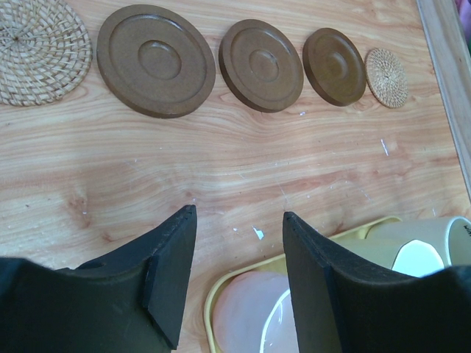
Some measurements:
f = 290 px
Prompt: How far to go forward till I'm level with the woven rattan disc seen at (386, 77) in mm?
Response: about 331 mm

Prompt: How far to go forward till I'm level with the ringed brown disc seen at (334, 66) in mm?
Response: about 288 mm

Prompt: How far to go forward till I'm level with the glossy grooved brown disc seen at (156, 60) in mm?
Response: about 173 mm

Prompt: How far to go forward till I'm level with the yellow tray seen at (275, 264) in mm?
Response: about 41 mm

Prompt: Is the gripper pointing at the glossy grooved brown disc seen at (156, 60) tightly enough, meaning within 50 mm?
Response: no

Prompt: Give the lateral move that would center the gripper on the ringed brown disc seen at (334, 66). (Unit: mm)
Response: right by 123 mm

Prompt: Which way to the yellow tray seen at (275, 264) from the tool tip, left or right?
Response: right

Prompt: Relative to the gripper, is the woven rattan disc seen at (386, 77) on the left?
Response: no

